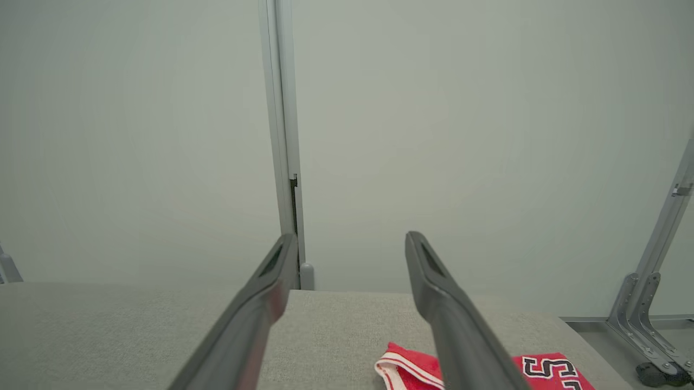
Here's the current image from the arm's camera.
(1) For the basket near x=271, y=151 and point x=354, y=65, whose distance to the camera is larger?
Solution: not found
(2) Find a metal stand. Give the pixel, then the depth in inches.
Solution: x=645, y=292, 27.3 inches
